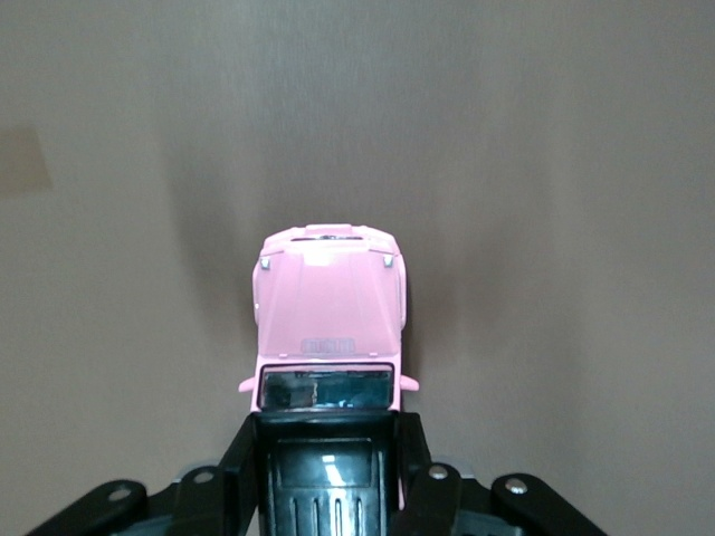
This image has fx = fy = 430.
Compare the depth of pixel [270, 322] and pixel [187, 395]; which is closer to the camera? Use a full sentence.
Comparing pixel [270, 322] with pixel [187, 395], the nearer to the camera is pixel [270, 322].
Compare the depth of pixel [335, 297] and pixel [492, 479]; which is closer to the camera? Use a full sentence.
Comparing pixel [335, 297] with pixel [492, 479], the nearer to the camera is pixel [335, 297].
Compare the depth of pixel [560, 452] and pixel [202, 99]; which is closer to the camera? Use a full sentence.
Comparing pixel [560, 452] with pixel [202, 99], the nearer to the camera is pixel [202, 99].
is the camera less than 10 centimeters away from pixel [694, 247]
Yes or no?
No
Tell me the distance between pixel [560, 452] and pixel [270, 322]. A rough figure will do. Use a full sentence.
distance from pixel [560, 452] to pixel [270, 322] is roughly 13 centimeters
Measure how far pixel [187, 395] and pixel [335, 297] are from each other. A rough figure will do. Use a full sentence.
The distance of pixel [187, 395] from pixel [335, 297] is about 8 centimeters.
